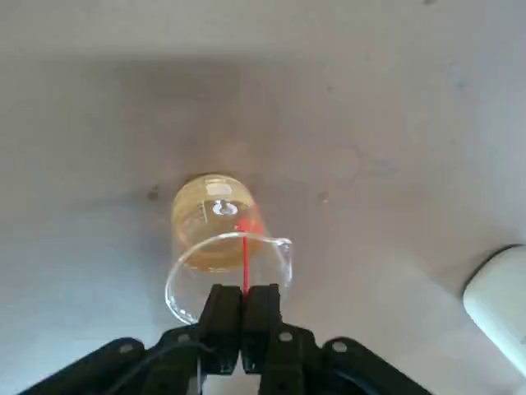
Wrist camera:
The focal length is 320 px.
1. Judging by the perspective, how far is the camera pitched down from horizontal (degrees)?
58
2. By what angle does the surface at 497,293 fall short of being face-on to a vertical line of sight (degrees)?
85
